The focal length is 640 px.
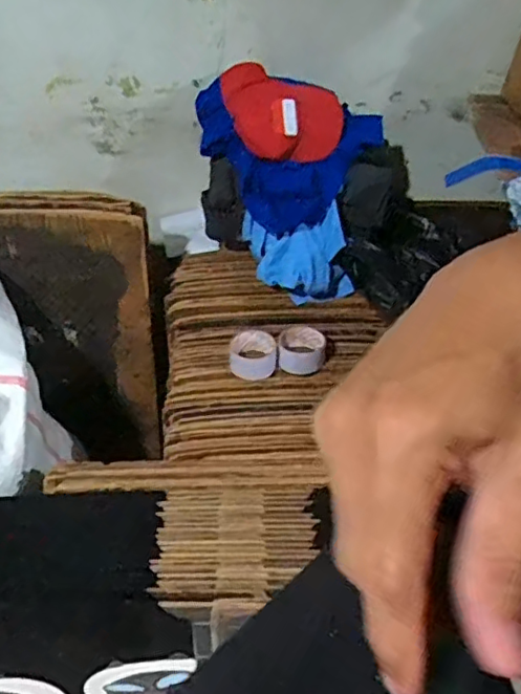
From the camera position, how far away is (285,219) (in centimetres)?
125.4

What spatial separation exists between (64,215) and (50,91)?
0.355 m

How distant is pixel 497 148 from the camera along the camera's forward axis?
47.51 inches

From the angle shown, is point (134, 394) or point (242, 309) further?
point (134, 394)

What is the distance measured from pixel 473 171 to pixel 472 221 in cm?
41.0

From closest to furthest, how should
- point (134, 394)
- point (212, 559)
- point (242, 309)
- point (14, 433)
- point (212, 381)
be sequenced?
point (212, 559) < point (14, 433) < point (212, 381) < point (242, 309) < point (134, 394)

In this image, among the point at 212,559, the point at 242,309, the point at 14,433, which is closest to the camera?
the point at 212,559

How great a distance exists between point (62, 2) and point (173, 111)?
0.306m

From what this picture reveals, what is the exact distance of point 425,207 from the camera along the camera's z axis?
1.505 m

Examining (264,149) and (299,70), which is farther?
(299,70)

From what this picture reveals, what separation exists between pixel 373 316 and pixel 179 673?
27.89 inches

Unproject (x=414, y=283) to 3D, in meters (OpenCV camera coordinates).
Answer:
(0.314, -0.130, 1.318)

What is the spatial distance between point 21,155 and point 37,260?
34.2 cm

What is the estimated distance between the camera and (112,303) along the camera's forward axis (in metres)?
1.308

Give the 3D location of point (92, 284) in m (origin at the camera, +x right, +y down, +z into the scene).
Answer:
(-0.340, -0.126, 1.279)

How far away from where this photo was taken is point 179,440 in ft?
3.501

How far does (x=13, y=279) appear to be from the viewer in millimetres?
1250

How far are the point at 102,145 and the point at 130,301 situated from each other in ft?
1.251

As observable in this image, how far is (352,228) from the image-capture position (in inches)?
52.18

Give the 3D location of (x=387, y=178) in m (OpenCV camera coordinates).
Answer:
(0.281, -0.373, 1.411)

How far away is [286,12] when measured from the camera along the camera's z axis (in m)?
1.309

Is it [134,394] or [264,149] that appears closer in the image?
[264,149]

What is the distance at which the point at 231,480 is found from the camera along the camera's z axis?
3.197ft
